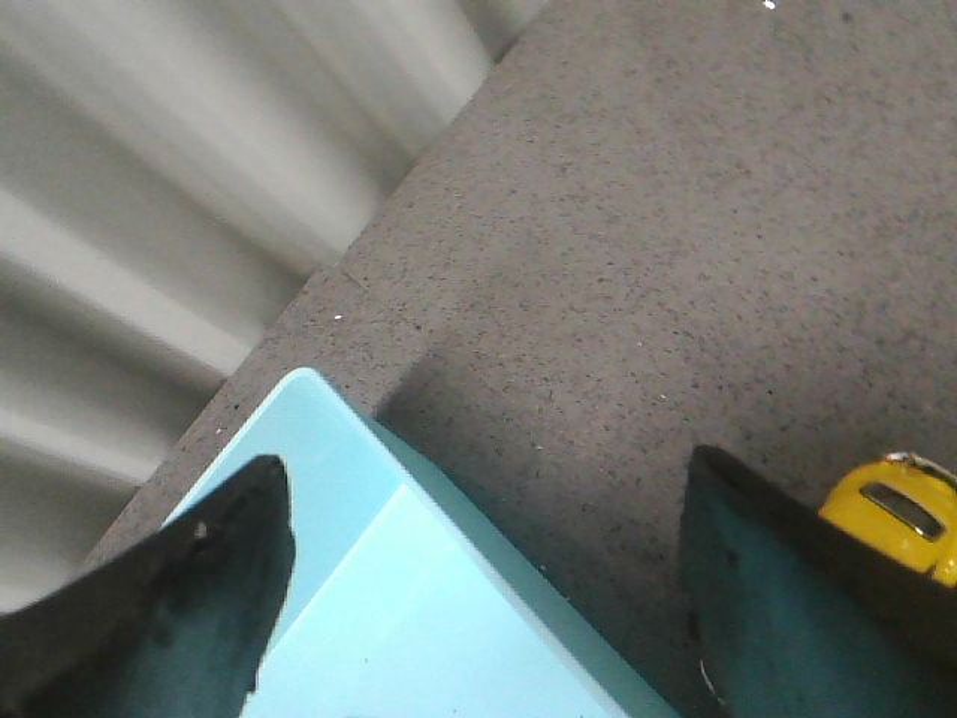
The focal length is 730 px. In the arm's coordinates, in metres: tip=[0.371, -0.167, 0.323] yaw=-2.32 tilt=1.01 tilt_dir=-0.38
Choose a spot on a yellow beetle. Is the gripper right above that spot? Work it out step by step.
Yellow beetle: at (894, 501)
Where the gripper would land: (738, 691)
Offset right in the picture ≈ 0.066 m
Offset up in the picture ≈ 0.054 m
Picture right, in the arm's axes = (cos(yaw), sin(yaw)) = (cos(-2.32), sin(-2.32)) = (-0.681, -0.732)
Picture up, in the arm's axes = (-sin(yaw), cos(yaw)) = (0.732, -0.681)
Move = offset right * picture right + offset up * picture up = 0.066 * (-0.681, -0.732) + 0.054 * (0.732, -0.681) = (-0.005, -0.085) m
New position = tip + move = (0.371, -0.167) + (-0.005, -0.085) = (0.366, -0.252) m
Distance to move = sqrt((-0.005)^2 + (-0.085)^2) = 0.085 m
Lined up (within 0.02 m)? 0.085 >= 0.02, so no
